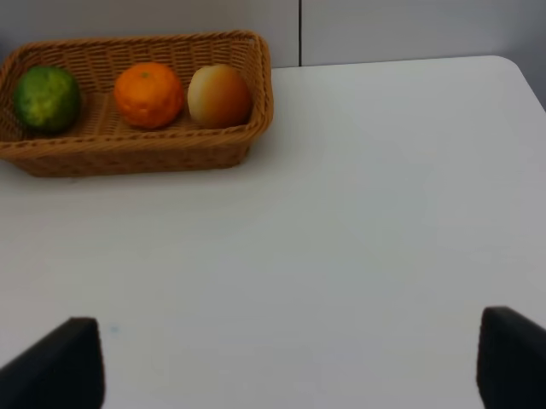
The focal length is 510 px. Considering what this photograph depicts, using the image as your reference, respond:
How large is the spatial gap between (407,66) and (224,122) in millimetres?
265

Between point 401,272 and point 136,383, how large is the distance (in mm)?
235

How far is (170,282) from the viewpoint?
45.6 centimetres

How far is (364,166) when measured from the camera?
54.0cm

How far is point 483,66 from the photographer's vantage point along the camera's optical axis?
64.5 centimetres

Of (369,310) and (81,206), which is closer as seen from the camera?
(369,310)

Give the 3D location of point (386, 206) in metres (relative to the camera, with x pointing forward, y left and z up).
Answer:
(0.499, -0.112, 0.002)

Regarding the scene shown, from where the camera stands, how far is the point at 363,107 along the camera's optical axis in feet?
1.992

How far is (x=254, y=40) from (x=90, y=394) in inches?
21.17

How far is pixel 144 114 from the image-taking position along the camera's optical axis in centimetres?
54.6

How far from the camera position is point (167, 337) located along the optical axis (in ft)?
1.374

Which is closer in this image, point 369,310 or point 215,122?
point 369,310

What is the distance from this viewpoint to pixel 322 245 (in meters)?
0.472

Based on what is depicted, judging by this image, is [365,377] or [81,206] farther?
[81,206]

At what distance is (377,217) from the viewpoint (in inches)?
19.32

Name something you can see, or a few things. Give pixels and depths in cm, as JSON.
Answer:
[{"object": "light basket", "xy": [129, 155], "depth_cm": 50.7}]

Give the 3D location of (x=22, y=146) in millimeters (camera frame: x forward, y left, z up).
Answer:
(484, 232, 57)

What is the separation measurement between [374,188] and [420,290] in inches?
4.87
